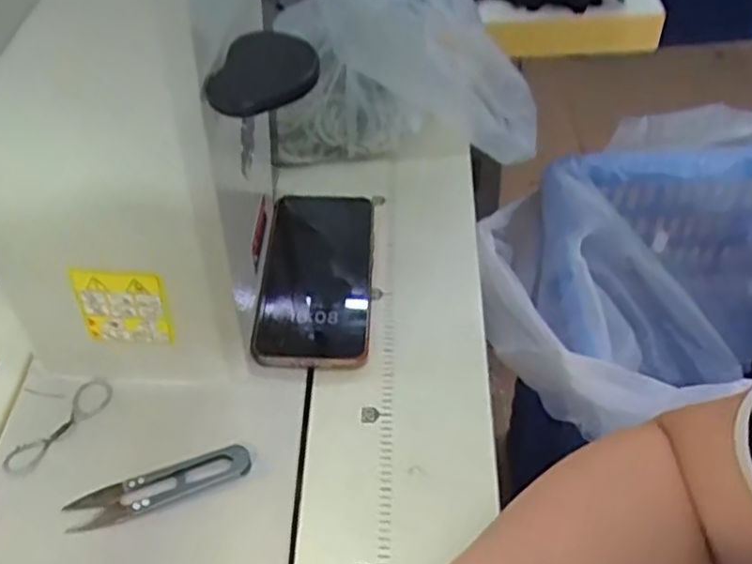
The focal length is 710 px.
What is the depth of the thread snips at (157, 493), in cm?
40.0
